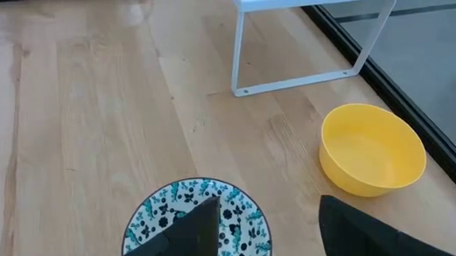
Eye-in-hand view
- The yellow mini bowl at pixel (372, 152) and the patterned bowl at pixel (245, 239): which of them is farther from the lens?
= yellow mini bowl
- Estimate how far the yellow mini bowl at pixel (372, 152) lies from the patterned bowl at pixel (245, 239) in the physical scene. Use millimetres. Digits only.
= 211
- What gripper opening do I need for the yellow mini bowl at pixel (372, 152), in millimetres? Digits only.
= 119
